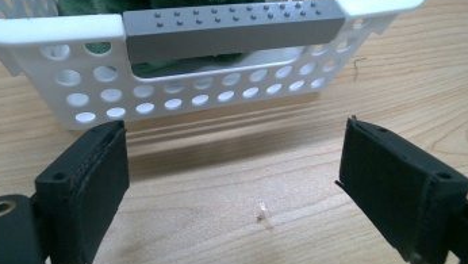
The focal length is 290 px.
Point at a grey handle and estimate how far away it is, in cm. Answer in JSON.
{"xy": [236, 25], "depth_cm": 9.9}
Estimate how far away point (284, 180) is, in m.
0.15
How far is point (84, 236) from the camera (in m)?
0.07
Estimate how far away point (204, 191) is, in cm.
14.4
